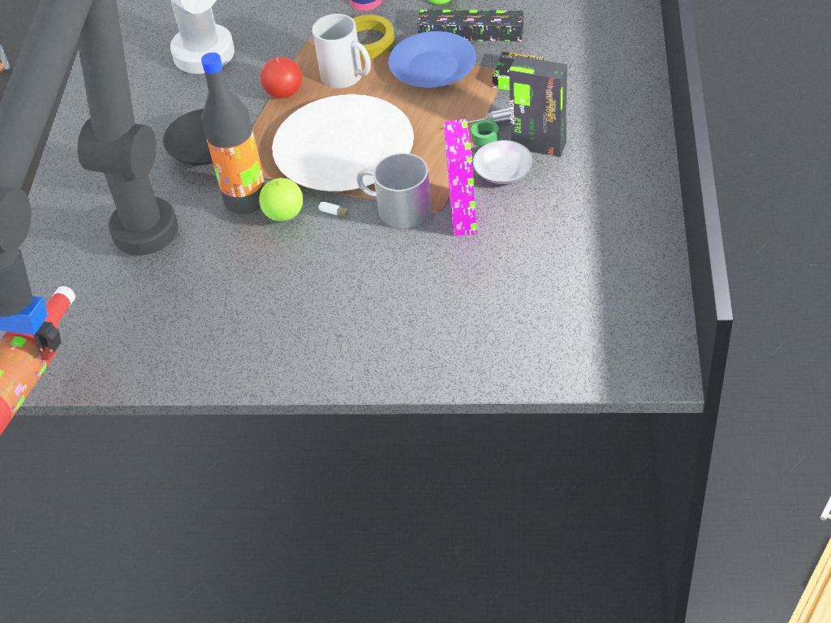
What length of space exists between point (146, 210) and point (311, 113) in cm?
38.0

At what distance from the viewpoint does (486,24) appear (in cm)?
245.1

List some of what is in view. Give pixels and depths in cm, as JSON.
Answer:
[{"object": "plate", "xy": [340, 140], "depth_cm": 232.0}]

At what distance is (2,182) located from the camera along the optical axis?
1.745m

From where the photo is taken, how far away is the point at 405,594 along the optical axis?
268.3cm

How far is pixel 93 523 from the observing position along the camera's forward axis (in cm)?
285.3

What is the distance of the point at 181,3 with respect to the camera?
7.705 feet

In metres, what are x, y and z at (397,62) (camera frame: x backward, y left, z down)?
(-2.431, 0.034, -0.459)

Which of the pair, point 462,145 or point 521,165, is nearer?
point 462,145

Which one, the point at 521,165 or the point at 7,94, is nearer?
the point at 7,94

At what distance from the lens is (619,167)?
222.9 centimetres

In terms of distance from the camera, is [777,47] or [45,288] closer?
[45,288]

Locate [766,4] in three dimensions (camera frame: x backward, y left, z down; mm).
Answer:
(-3822, -1016, -889)

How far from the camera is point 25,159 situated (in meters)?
1.773

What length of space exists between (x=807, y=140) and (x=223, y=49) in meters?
1.691

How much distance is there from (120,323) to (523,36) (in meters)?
0.938

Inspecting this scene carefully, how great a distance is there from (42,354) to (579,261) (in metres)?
0.832

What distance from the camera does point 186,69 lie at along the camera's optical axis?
2.476 m
